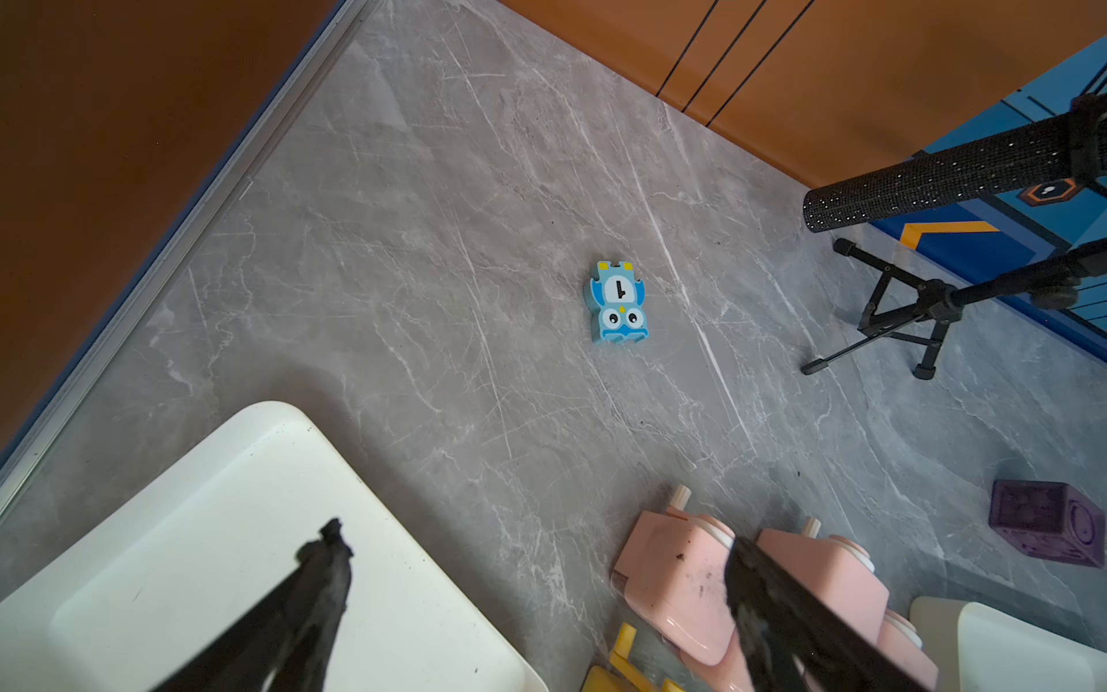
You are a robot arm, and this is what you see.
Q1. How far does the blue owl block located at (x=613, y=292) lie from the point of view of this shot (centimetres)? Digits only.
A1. 35.0

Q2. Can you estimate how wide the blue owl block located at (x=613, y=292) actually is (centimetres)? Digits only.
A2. 5.4

